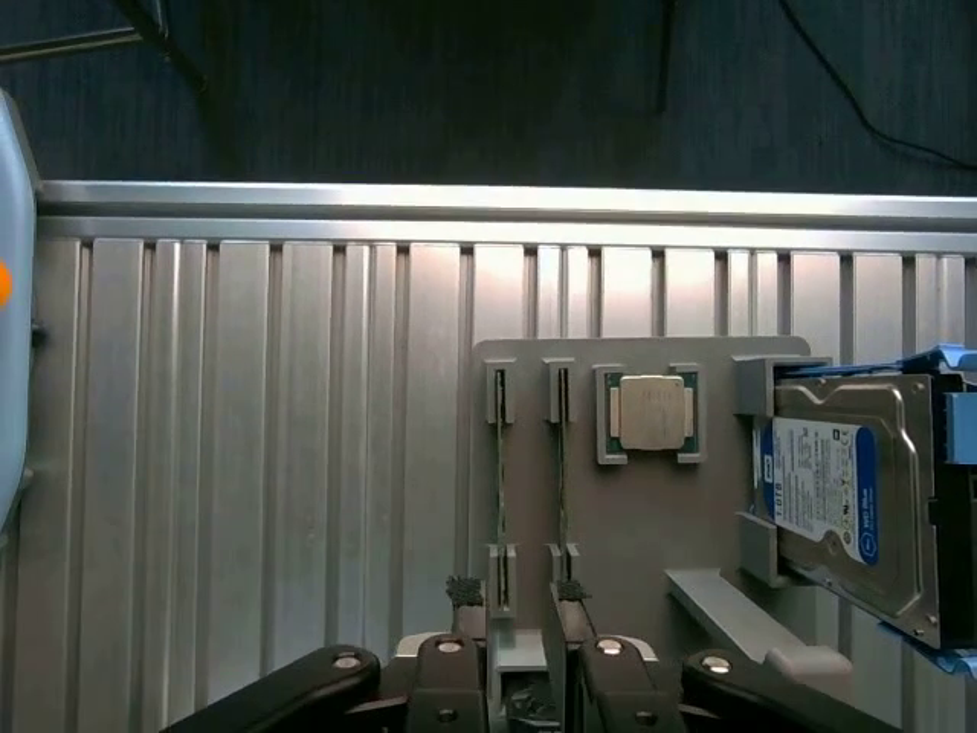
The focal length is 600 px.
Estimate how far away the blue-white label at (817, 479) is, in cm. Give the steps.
True size: about 5.7 cm
Endpoints: (817, 422), (817, 539)
Apparent size = 539 - 422 = 117 px
Distance = focal length * true size / apparent size = 600 * 5.7 / 117 = 29.2 cm
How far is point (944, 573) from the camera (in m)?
0.217
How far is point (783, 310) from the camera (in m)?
0.378
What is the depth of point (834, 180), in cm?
125.0
